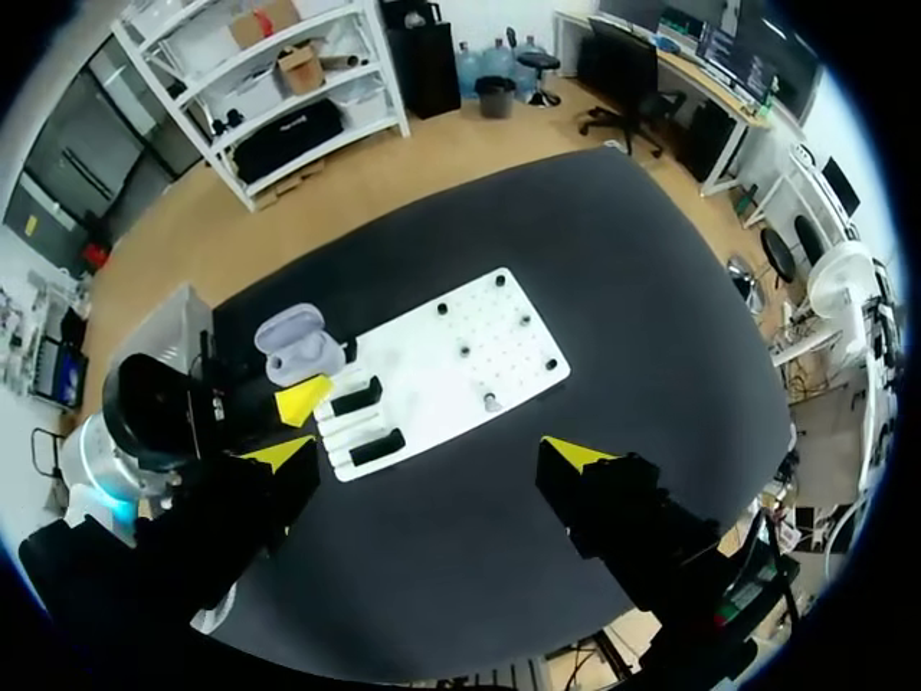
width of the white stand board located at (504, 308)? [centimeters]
~15.9 cm
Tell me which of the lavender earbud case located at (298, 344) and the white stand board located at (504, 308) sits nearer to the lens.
the lavender earbud case
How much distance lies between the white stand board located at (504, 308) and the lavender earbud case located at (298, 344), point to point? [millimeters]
~251 mm
